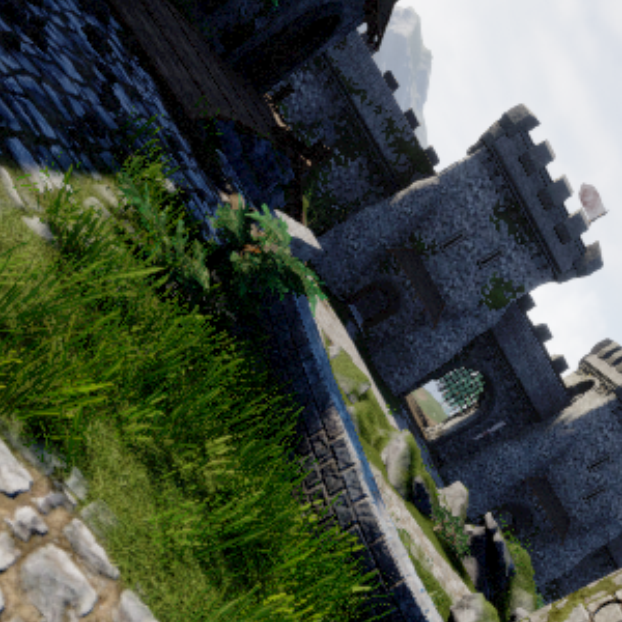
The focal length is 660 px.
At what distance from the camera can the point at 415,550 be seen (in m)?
16.3

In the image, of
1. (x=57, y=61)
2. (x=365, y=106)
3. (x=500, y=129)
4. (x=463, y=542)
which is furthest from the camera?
(x=365, y=106)

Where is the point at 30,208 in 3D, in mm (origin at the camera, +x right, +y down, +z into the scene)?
(-1934, -662, 5171)

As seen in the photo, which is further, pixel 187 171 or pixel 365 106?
pixel 365 106

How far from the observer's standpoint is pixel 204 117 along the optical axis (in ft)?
42.4

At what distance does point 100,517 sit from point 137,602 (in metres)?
0.50

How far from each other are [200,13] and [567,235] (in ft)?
101

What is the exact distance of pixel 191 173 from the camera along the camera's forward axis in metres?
9.91

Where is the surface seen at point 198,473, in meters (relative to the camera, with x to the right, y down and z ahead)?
(-0.79, 1.19, 4.76)

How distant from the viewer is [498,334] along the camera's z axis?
49234 mm

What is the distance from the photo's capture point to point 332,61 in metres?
48.2

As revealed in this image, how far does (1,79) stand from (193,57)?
424 inches

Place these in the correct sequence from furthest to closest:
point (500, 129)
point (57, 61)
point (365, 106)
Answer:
1. point (365, 106)
2. point (500, 129)
3. point (57, 61)

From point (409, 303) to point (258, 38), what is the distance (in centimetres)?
2783

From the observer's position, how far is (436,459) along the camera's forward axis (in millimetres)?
48233

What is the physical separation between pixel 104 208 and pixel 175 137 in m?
4.22

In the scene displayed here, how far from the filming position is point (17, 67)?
21.4ft

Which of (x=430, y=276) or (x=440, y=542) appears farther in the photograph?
(x=430, y=276)

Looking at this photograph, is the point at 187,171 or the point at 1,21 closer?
the point at 1,21

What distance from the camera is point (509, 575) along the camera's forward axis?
20.2 m

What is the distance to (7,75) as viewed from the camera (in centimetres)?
619

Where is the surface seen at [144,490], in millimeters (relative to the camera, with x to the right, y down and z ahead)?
(-993, 1109, 4050)

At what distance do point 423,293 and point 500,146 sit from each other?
10.6m
